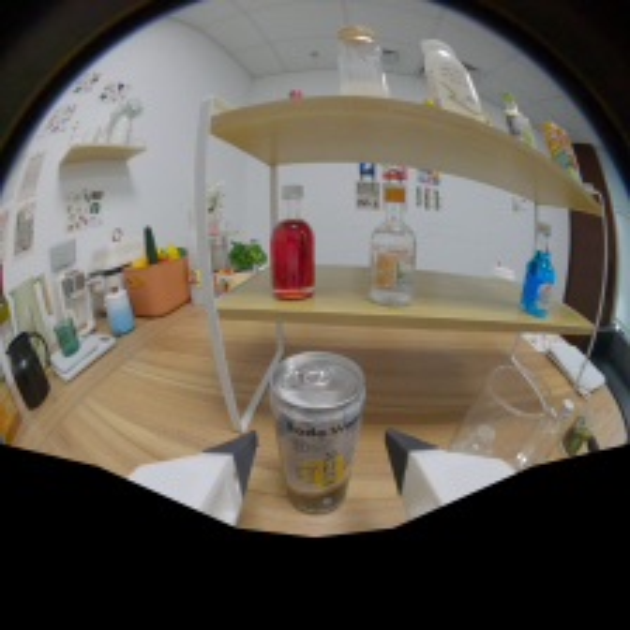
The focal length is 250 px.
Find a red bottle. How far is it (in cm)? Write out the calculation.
Location: (293, 246)
Opposite edges: (271, 243), (313, 243)
Size in pixels = 313 - 271 = 42 px
Actual size ~ 3.5 cm
Distance = focal length * actual size / size in pixels = 250 * 3.5 / 42 = 20.8 cm
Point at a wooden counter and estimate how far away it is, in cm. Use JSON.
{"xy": [156, 409], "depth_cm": 27.8}
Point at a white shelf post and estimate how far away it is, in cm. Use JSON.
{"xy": [206, 282], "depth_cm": 18.8}
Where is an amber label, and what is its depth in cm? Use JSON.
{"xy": [392, 254], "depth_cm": 18.1}
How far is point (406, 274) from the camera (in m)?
0.185
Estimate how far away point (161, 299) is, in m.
0.578
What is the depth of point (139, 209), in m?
0.780
